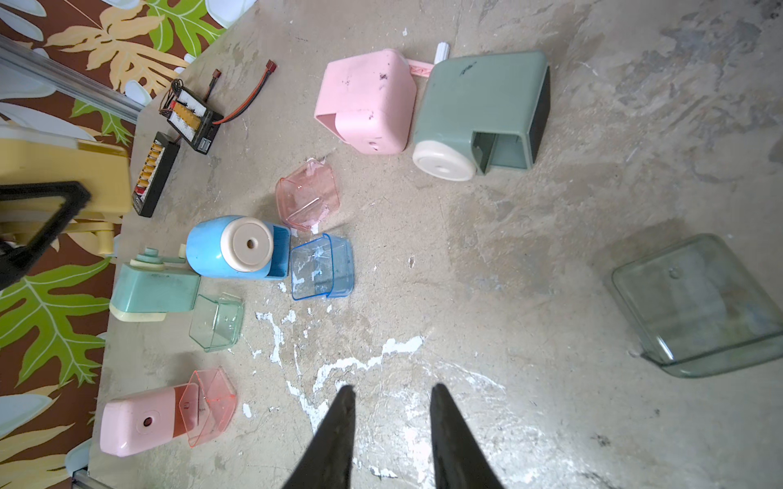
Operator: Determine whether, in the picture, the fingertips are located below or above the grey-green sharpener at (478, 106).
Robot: The fingertips appear below the grey-green sharpener at (478, 106) in the picture.
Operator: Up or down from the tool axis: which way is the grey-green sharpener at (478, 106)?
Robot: It's up.
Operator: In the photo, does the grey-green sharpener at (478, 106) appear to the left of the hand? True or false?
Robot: False.
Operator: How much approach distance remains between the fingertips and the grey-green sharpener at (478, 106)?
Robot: 12.7 cm ahead.
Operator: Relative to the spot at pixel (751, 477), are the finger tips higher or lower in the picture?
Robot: In the picture, the finger tips appear higher than the spot at pixel (751, 477).
